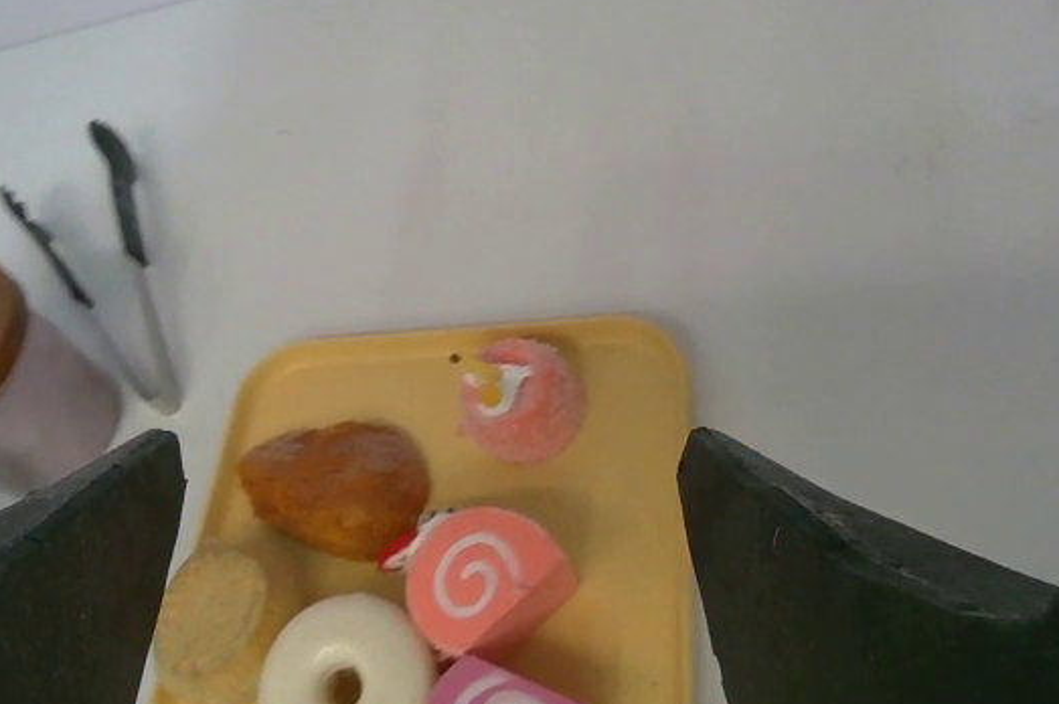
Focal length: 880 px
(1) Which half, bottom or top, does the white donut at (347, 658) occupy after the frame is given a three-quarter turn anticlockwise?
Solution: top
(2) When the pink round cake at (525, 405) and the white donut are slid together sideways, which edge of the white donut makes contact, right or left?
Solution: right
